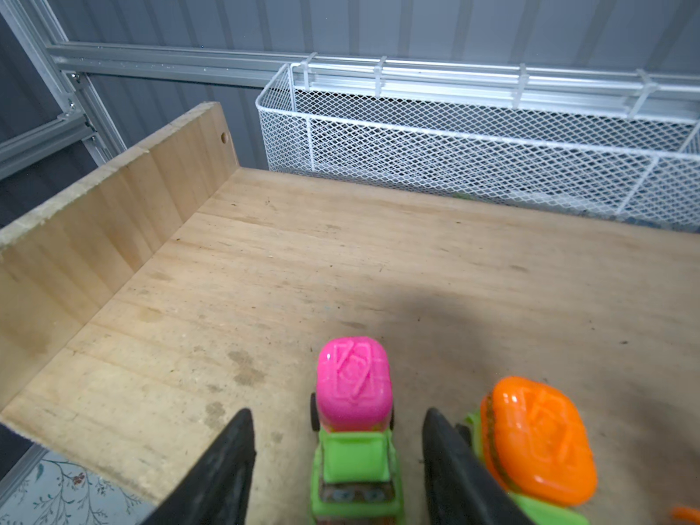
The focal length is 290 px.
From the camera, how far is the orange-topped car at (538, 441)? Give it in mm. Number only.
83
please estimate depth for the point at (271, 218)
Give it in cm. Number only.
20.4
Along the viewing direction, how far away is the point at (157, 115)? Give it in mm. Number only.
484
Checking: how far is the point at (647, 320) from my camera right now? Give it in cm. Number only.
14.7
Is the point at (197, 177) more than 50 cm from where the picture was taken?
No
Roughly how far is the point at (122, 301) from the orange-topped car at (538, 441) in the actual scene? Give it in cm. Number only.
19.7
